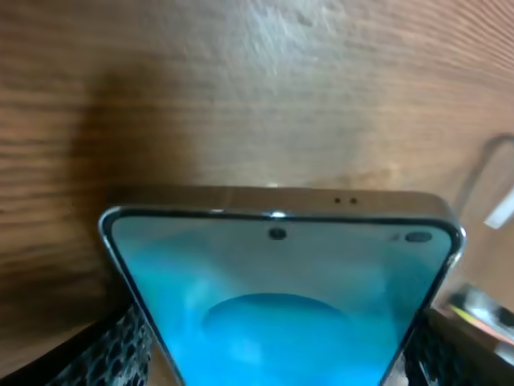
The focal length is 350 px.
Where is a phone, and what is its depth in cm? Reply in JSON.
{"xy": [283, 278], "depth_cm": 7.5}
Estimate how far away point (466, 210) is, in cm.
33.1
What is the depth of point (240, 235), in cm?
6.7
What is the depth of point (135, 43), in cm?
6.0
